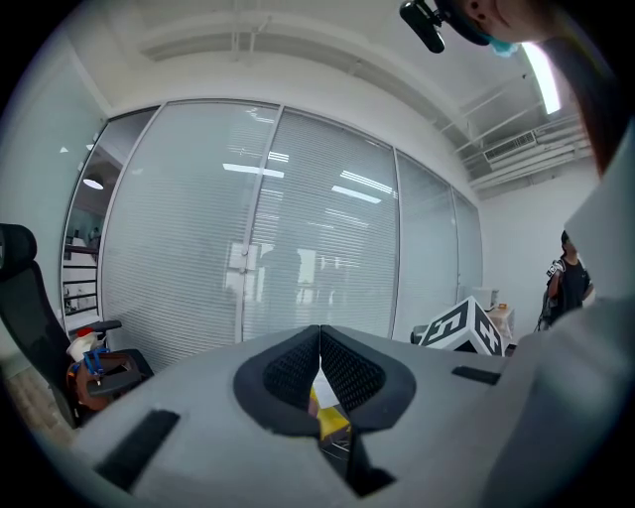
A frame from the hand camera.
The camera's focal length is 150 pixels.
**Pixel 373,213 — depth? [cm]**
104.6 centimeters

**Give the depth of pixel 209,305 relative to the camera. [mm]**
680 millimeters

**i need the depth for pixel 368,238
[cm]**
101.4 centimeters

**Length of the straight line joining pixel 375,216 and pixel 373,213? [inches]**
1.1 inches

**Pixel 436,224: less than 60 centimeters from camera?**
No

